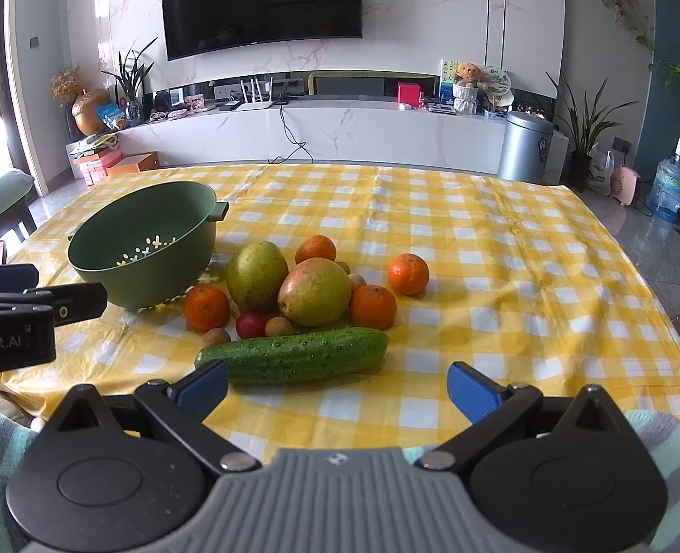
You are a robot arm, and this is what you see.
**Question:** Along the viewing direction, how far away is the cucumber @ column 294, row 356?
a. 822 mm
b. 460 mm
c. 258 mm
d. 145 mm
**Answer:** c

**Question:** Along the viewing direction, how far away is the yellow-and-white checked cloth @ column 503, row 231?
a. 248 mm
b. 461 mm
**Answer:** b

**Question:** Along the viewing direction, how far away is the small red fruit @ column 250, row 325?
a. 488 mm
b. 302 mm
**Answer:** b

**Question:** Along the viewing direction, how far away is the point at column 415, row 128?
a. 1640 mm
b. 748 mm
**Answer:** a

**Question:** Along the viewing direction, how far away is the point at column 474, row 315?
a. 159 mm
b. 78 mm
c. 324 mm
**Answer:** c

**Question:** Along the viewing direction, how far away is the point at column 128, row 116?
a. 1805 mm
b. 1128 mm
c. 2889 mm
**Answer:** a

